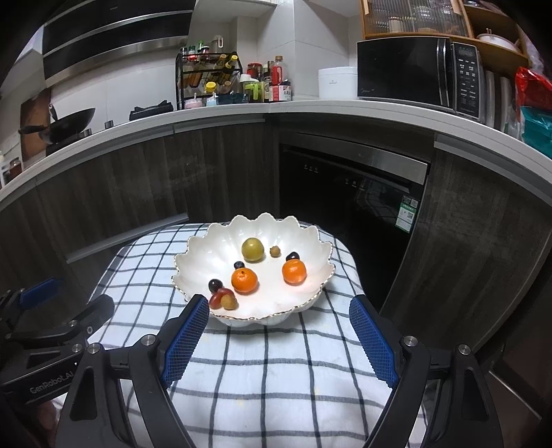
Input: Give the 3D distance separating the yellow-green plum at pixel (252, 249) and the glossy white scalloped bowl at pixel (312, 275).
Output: Roughly 132 millimeters.
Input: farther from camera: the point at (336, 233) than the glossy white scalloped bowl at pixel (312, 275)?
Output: Yep.
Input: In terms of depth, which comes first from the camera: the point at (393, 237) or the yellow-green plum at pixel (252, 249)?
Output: The yellow-green plum at pixel (252, 249).
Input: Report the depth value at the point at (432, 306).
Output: Roughly 427 millimeters.
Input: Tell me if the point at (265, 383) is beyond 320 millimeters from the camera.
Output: Nope.
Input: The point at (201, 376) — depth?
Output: Roughly 239 millimeters.
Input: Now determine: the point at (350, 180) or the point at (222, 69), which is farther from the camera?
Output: The point at (222, 69).
